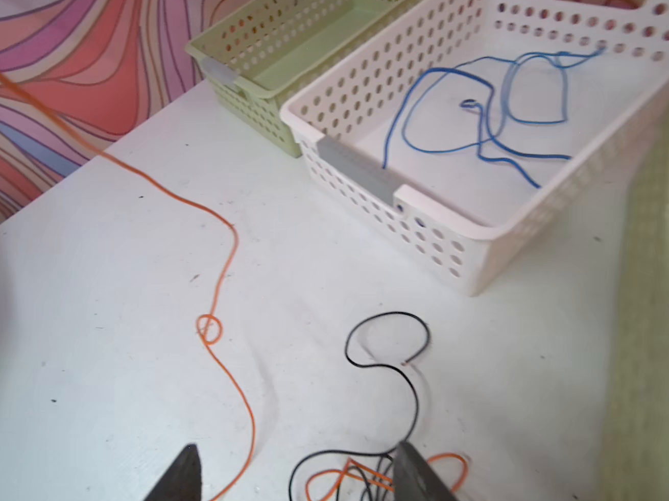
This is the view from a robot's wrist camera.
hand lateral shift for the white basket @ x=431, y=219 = 84 mm right
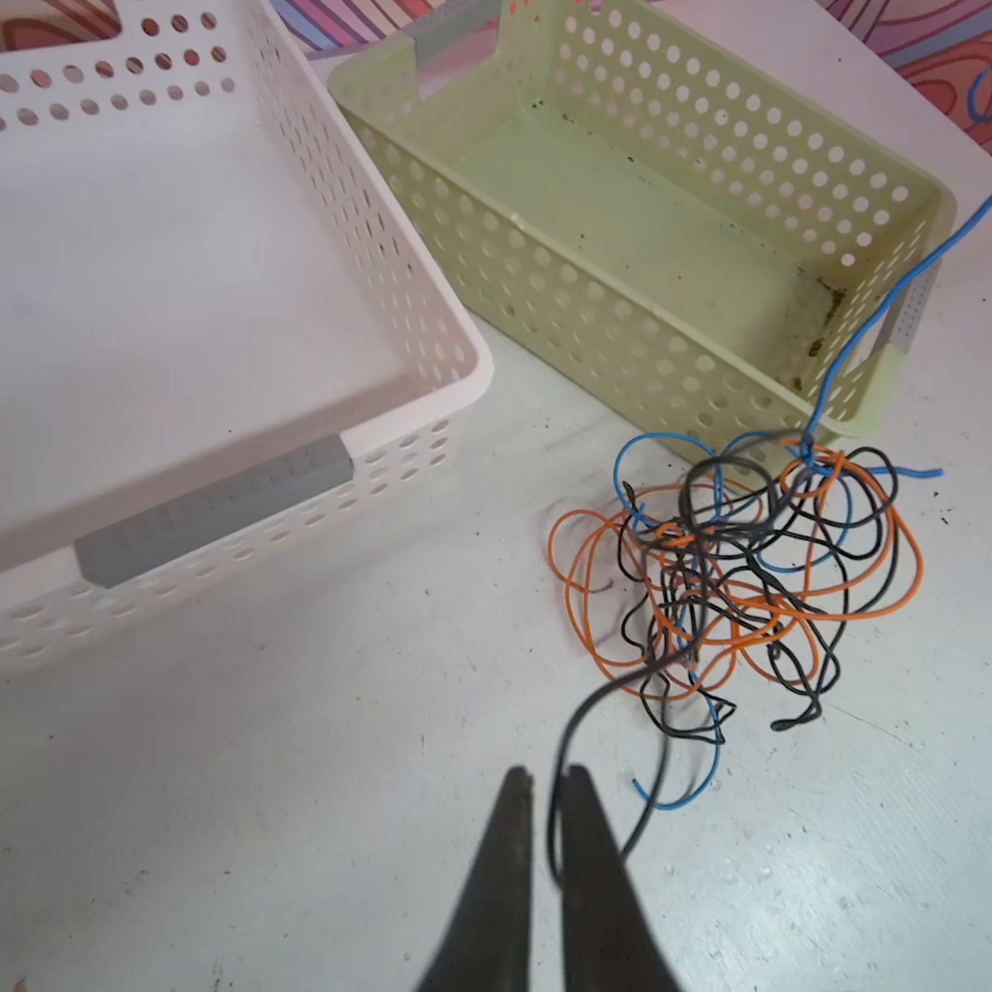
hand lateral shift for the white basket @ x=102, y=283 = 224 mm left
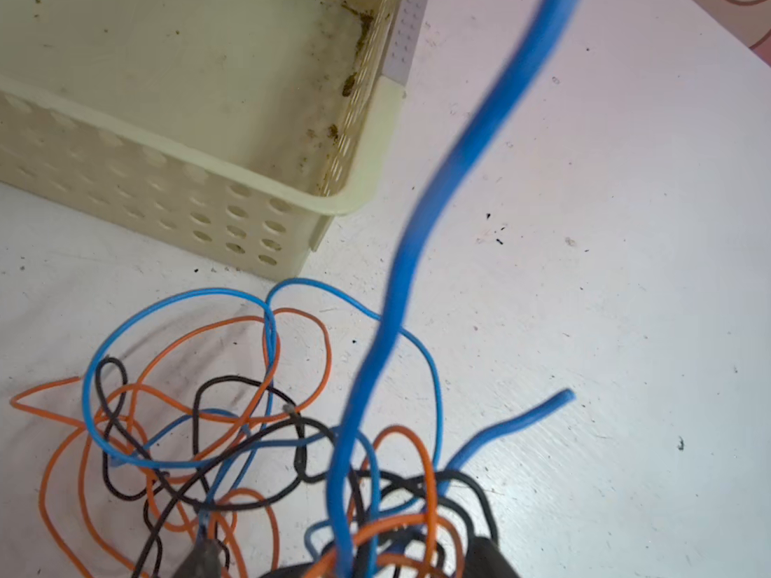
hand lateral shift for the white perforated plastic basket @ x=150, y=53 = 100 mm left
